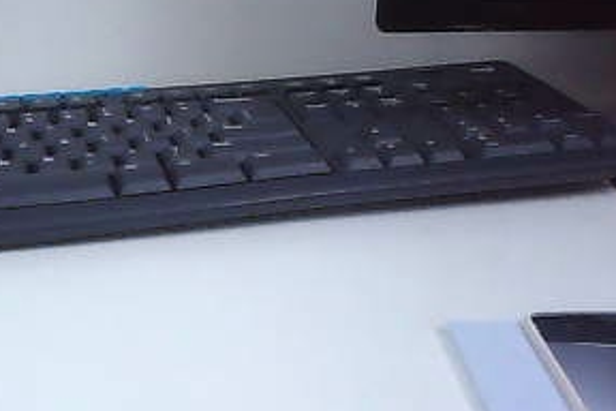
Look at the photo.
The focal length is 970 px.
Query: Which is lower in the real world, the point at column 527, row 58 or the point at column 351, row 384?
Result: The one that's lower is the point at column 351, row 384.
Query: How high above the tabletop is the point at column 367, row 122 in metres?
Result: Measured up from the tabletop, the point at column 367, row 122 is at 0.024 m.
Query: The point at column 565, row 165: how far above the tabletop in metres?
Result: Measured up from the tabletop, the point at column 565, row 165 is at 0.018 m.
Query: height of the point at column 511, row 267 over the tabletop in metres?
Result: Relative to the tabletop, the height of the point at column 511, row 267 is 0.000 m.
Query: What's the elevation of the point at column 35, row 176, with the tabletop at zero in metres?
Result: The point at column 35, row 176 is 0.022 m above the tabletop.
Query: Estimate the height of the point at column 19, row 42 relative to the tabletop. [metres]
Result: Relative to the tabletop, the height of the point at column 19, row 42 is 0.021 m.
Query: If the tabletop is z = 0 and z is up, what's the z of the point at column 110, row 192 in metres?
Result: The point at column 110, row 192 is 0.019 m above the tabletop.
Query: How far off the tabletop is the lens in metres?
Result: The lens's height over the tabletop is 0.194 m.
